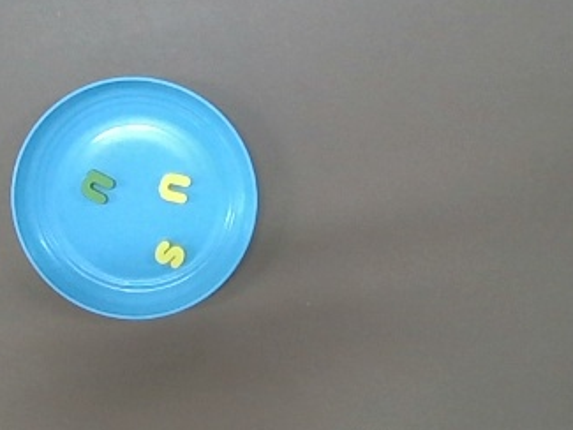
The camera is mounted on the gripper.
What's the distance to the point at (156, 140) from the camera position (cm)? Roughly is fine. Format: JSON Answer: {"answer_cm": 55}
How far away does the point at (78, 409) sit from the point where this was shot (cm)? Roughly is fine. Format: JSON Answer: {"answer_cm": 59}
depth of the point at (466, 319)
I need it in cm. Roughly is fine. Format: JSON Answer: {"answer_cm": 62}
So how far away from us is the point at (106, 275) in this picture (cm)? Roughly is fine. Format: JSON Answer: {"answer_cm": 56}
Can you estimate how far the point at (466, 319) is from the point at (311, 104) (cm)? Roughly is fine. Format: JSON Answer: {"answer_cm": 23}
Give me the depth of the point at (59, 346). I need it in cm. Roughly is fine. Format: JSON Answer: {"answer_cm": 58}
